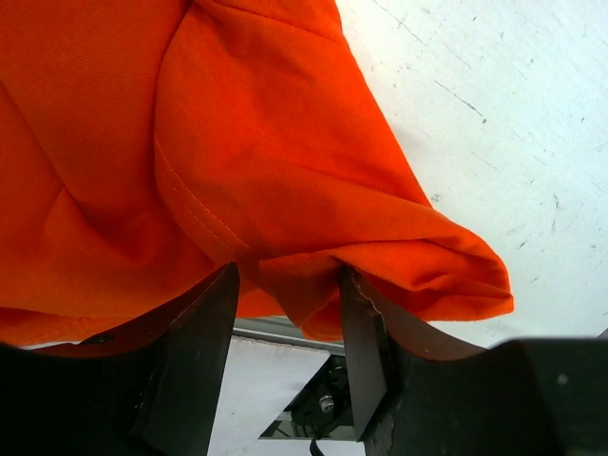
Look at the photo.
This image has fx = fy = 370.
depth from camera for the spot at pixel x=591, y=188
approx. 0.257m
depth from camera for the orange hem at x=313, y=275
approx. 0.143m
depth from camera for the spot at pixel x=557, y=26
approx. 0.180m
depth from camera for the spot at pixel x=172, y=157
approx. 0.136m
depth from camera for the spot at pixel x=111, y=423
approx. 0.057m
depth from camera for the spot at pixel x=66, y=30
approx. 0.114m
